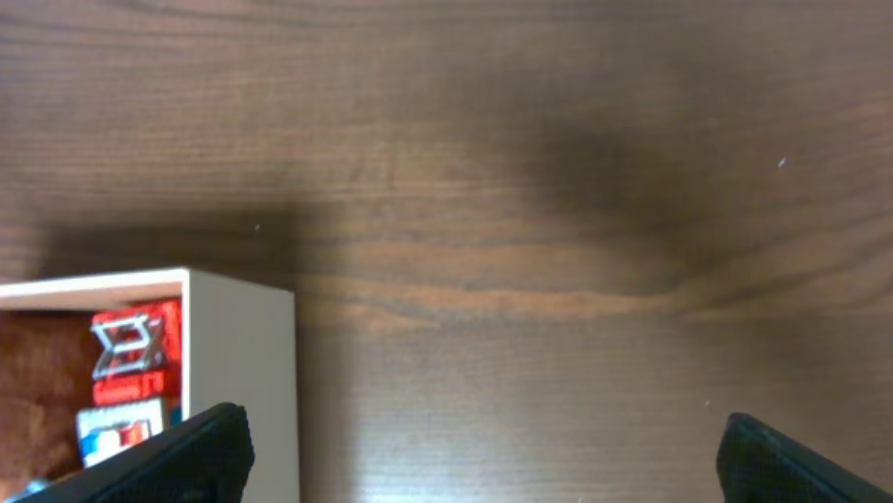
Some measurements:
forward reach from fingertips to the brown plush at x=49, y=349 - 5.1 inches
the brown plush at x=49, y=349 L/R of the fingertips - left
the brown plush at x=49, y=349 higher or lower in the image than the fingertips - higher
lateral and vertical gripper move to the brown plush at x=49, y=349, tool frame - left by 8.3 inches / down by 2.5 inches
